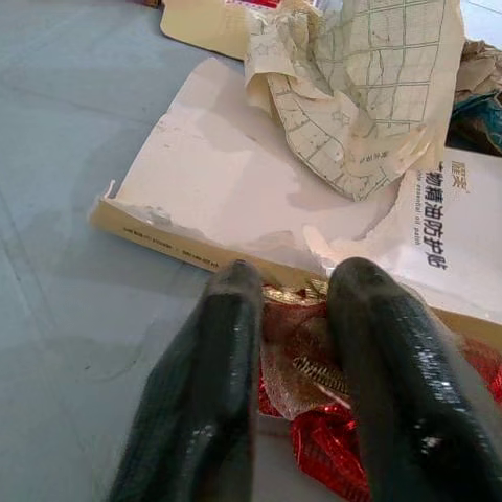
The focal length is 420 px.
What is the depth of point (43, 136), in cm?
14.6
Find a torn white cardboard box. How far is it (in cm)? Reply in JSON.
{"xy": [238, 199], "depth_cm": 13.5}
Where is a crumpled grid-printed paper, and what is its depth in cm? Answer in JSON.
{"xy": [374, 93], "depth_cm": 15.3}
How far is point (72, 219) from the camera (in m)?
0.127
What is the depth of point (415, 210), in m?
0.149
